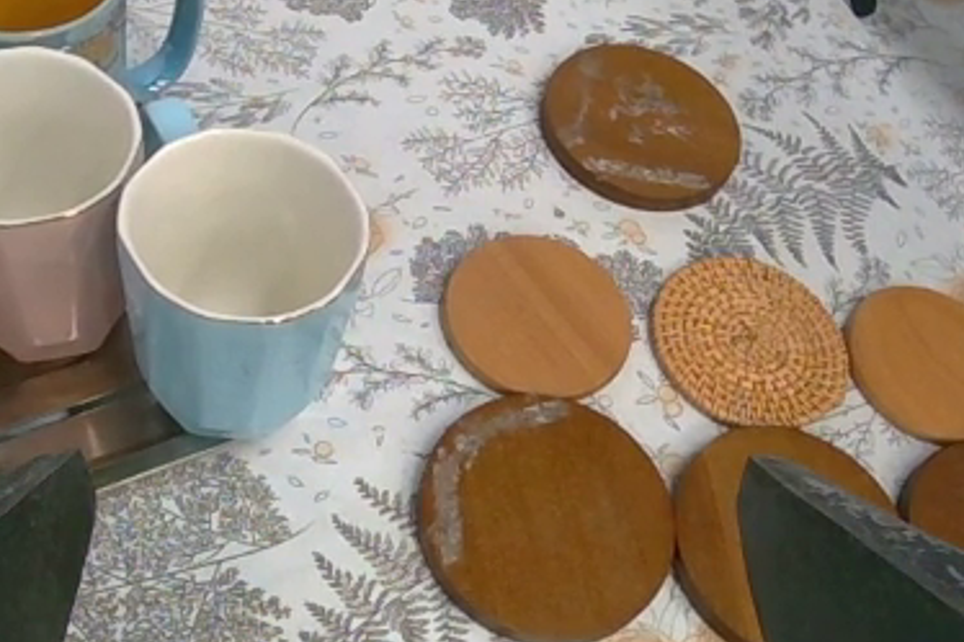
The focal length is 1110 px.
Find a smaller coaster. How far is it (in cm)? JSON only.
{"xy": [637, 122], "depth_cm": 58.9}
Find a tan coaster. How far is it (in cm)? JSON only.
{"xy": [539, 496], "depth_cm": 46.3}
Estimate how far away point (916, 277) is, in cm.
58.3
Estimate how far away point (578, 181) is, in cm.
57.4
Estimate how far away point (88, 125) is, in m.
0.411
